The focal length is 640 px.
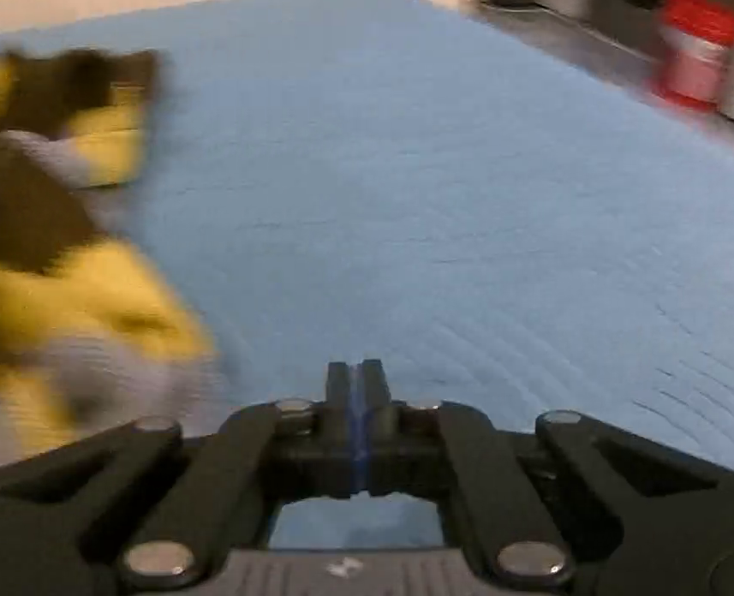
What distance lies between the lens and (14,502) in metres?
0.066

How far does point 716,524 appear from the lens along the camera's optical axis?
0.063 m

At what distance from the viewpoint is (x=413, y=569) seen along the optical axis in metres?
0.062

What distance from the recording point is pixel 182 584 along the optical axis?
0.059m

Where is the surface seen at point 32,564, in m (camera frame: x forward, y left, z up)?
(0.057, 0.036, -0.029)

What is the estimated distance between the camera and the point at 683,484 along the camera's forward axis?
7.6 centimetres

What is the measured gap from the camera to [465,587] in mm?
59

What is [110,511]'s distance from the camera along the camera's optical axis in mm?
71

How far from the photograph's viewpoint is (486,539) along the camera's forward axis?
2.58 inches

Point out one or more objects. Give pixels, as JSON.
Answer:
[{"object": "blue quilted bed", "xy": [508, 206]}]
